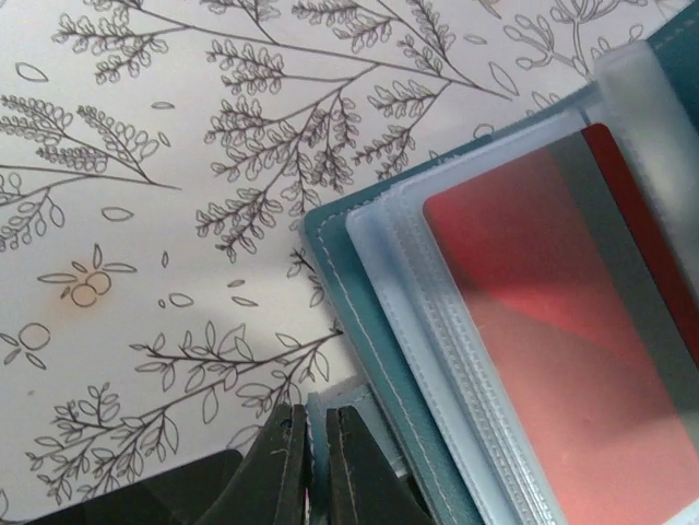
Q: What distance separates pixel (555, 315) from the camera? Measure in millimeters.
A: 106 millimeters from the camera.
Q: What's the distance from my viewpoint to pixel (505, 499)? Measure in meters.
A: That's 0.108 meters.
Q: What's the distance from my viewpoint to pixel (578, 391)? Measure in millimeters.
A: Approximately 108 millimeters.
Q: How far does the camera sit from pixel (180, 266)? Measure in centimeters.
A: Around 10.3 centimeters.
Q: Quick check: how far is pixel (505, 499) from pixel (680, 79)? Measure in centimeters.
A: Somewhere around 10.4 centimeters.
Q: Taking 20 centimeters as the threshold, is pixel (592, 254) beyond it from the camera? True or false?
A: False
